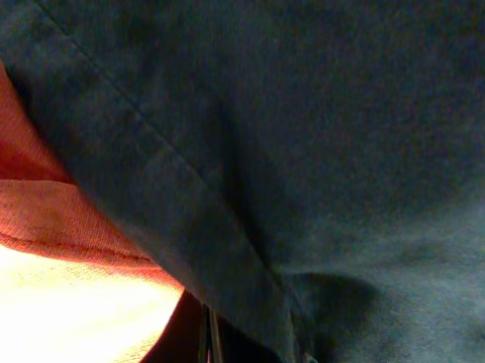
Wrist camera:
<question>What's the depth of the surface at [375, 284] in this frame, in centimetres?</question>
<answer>7.0 cm</answer>
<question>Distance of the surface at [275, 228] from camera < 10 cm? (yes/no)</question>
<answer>yes</answer>
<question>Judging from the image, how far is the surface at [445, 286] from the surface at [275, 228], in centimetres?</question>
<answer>3.3 cm</answer>
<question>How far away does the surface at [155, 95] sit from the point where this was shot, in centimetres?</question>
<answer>6.6 cm</answer>
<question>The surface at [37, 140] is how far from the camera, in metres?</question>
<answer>0.073 m</answer>
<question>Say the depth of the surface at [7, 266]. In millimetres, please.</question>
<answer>84 mm</answer>
